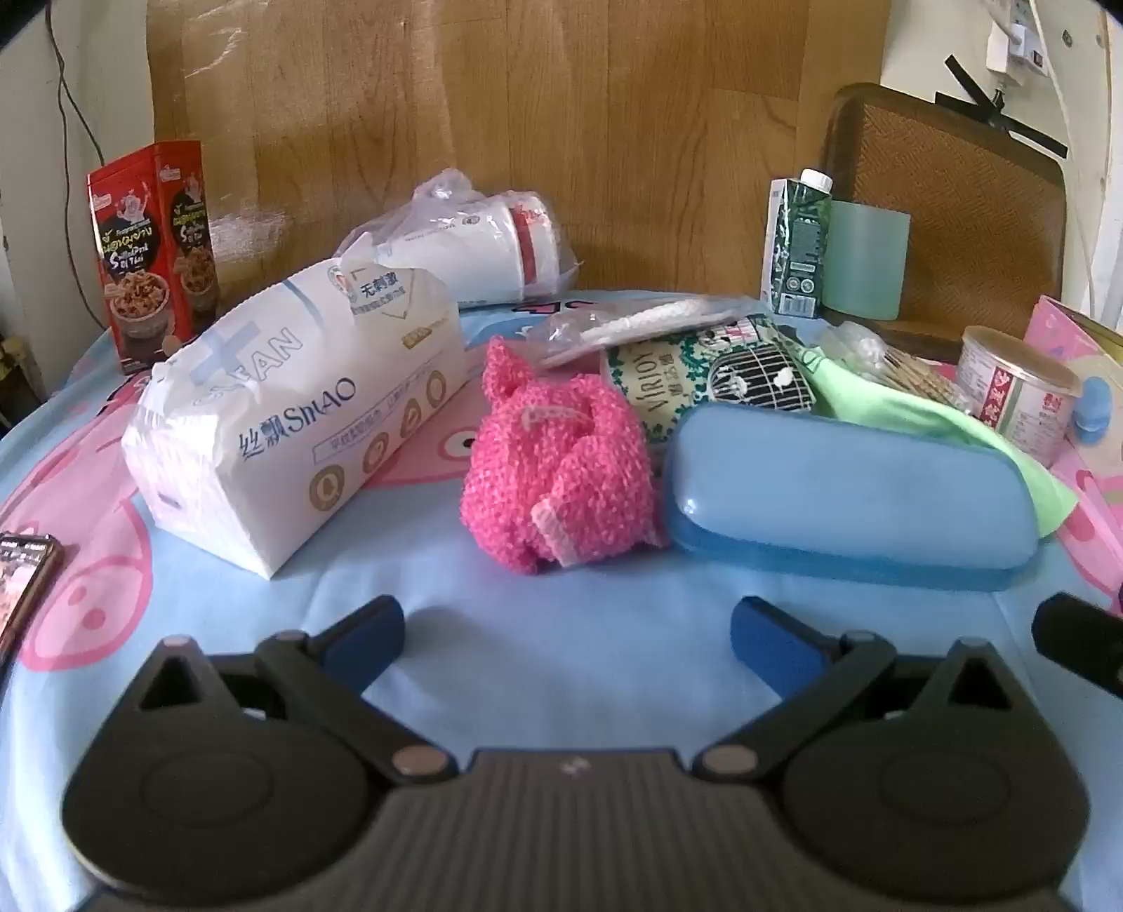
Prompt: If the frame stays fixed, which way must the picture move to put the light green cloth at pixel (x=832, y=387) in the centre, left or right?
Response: Left

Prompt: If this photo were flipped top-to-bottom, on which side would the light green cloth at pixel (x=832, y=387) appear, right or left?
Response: Right

